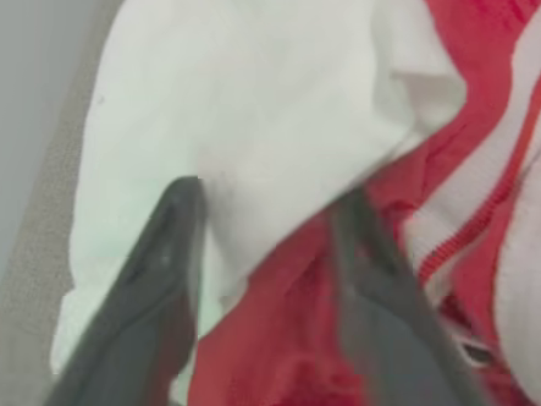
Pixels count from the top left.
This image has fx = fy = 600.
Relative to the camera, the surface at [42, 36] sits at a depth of thirty-five centimetres.
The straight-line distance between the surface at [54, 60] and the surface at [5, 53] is three centimetres.
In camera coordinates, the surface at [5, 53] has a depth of thirty-three centimetres.
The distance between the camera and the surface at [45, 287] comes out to twenty-five centimetres.
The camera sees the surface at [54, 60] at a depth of thirty-six centimetres.
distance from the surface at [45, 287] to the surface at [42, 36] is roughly seventeen centimetres
